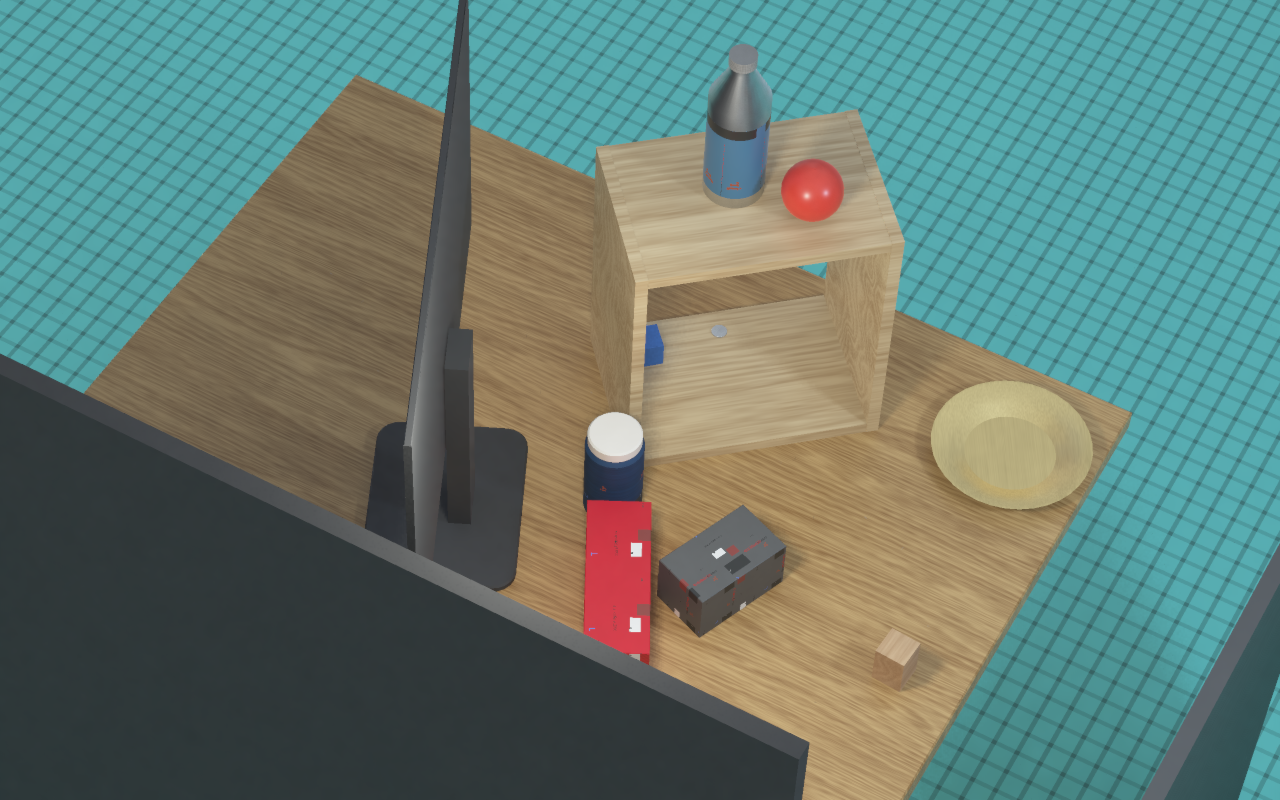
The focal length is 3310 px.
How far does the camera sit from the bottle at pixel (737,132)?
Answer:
Somewhere near 11 feet.
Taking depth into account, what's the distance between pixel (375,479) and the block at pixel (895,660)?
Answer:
Around 2 feet, point to point.
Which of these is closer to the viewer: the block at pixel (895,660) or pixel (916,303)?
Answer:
The block at pixel (895,660) is closest.
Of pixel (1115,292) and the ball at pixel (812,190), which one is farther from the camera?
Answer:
Pixel (1115,292) is further.
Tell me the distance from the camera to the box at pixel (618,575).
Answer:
Its depth is about 12 feet.
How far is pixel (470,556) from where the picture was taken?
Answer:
I'd estimate 12 feet.
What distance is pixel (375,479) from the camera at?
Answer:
About 12 feet.
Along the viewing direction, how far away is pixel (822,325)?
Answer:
I'd say 13 feet.
